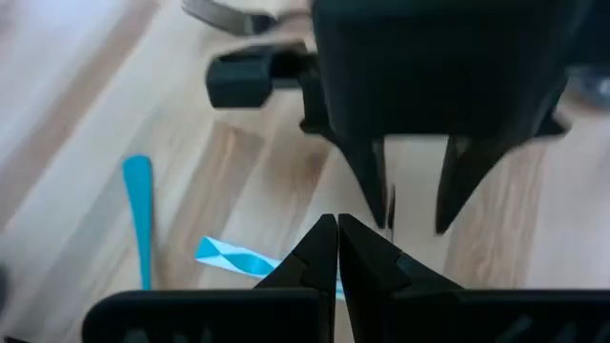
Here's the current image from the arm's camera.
How far away does the spot at pixel column 25, row 115 sit from the point where this was shot? 227 mm.
How far away does the spot at pixel column 291, row 14 sit from the point where this was shot? 249 mm.
How far away does the spot at pixel column 480, row 162 sit from the point where this was shot? 130 mm.
How far away does the spot at pixel column 71, row 109 sit from the point where this was shot? 227 mm.
